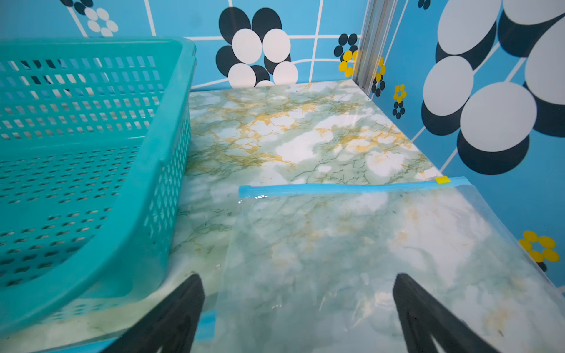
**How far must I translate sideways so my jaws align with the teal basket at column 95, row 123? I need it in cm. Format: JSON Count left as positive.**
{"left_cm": 25.1}

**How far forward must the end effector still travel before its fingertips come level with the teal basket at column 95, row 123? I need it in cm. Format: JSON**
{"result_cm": 18.2}

